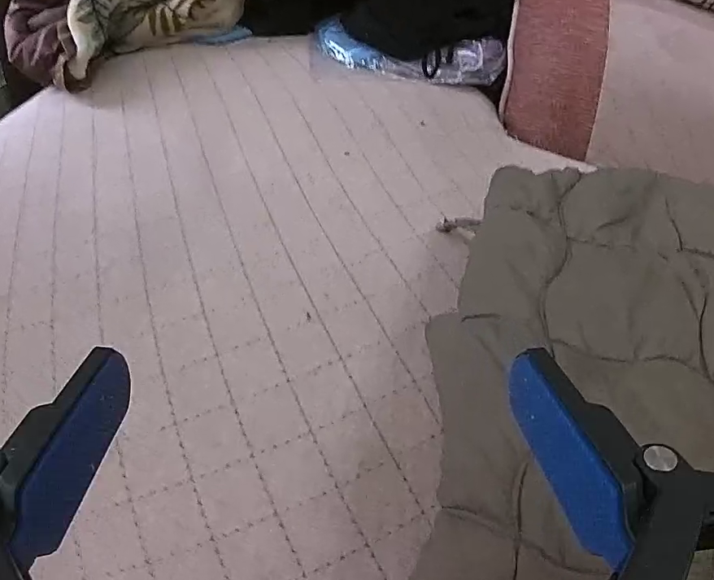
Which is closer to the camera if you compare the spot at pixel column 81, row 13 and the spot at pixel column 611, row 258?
the spot at pixel column 611, row 258
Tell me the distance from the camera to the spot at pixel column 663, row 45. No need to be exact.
45 cm
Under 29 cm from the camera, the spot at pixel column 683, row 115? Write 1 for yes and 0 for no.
0
